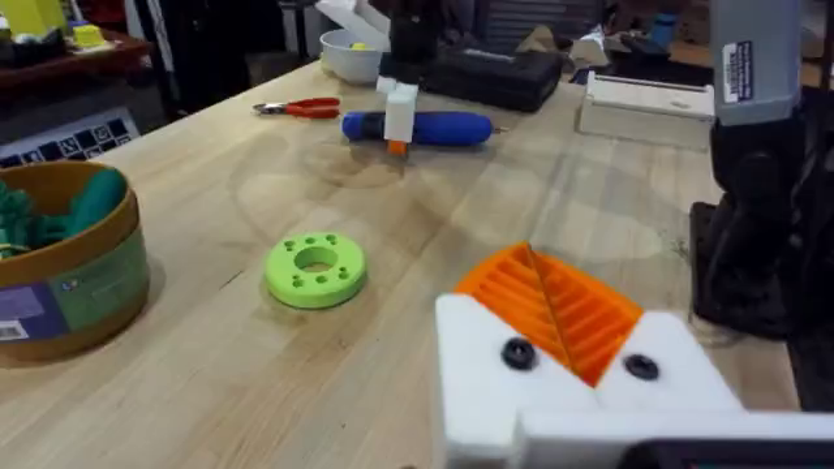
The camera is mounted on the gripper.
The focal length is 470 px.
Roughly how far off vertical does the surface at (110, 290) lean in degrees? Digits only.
7
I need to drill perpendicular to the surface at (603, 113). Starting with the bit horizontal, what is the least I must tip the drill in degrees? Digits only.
0
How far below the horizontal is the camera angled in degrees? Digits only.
35
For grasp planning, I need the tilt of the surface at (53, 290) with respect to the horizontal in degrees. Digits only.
85
